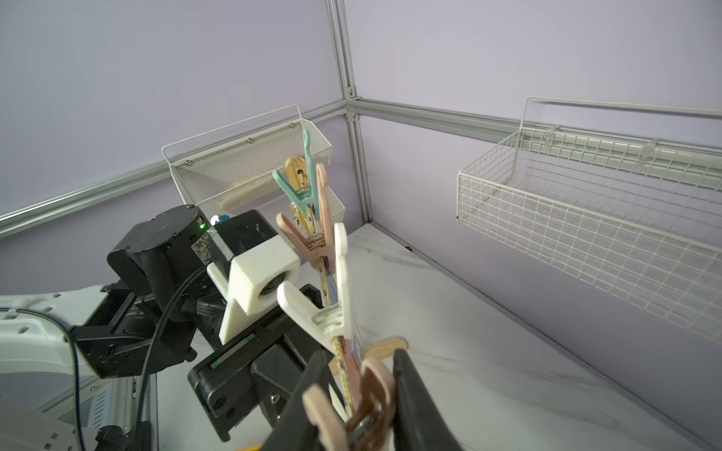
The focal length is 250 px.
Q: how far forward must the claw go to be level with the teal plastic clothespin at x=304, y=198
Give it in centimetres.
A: 10.8 cm.
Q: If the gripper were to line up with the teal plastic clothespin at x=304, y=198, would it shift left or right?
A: Left.
